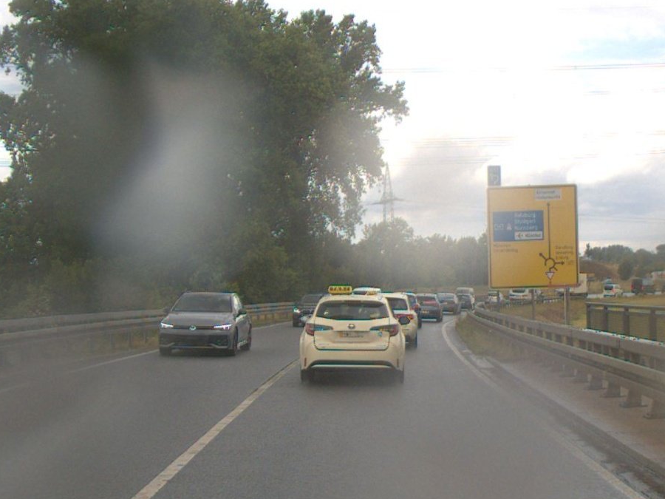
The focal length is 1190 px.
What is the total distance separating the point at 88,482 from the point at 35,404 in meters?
6.62

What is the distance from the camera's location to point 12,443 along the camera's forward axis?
1201 centimetres

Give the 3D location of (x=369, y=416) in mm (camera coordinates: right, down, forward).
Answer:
(460, 2009, 15041)

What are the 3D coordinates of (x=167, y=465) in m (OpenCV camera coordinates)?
(-1.48, 1.84, 10.71)

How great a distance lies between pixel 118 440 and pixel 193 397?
4955mm

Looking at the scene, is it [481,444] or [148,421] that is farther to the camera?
[148,421]

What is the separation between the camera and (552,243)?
5411 cm

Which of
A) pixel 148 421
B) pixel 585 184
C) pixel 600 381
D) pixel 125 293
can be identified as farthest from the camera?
pixel 585 184

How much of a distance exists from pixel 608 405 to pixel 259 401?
4.86 meters

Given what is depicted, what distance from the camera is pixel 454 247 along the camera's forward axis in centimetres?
5479

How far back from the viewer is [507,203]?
54366 mm

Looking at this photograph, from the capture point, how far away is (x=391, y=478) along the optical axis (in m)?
10.0

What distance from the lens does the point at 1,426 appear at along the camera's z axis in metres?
13.5

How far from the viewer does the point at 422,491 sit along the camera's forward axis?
9294 mm

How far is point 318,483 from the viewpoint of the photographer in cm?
961

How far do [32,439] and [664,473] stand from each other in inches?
248

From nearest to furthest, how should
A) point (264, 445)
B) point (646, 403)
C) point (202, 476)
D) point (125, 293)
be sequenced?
point (202, 476), point (264, 445), point (646, 403), point (125, 293)

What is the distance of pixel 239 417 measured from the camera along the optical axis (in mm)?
14667

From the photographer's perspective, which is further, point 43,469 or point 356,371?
point 356,371

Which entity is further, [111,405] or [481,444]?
[111,405]

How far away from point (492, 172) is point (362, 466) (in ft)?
147

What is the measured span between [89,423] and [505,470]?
5.58 metres

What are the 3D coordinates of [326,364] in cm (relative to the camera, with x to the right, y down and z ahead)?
(-8, 175, 1913)
